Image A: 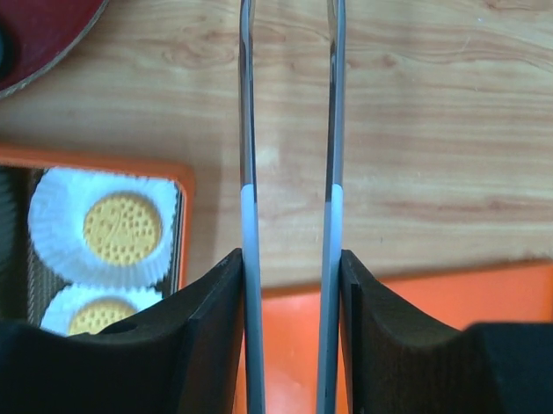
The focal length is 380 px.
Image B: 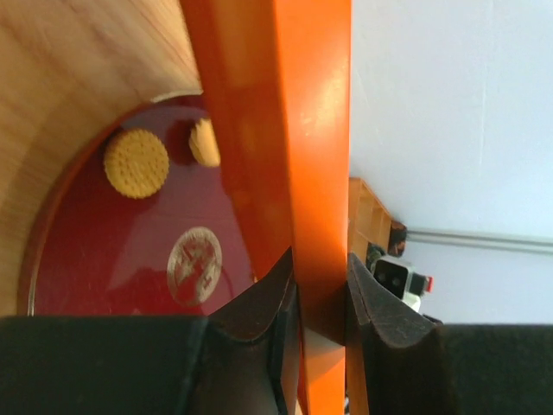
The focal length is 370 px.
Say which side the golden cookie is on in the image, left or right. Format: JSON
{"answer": "left"}
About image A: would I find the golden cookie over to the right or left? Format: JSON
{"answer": "left"}
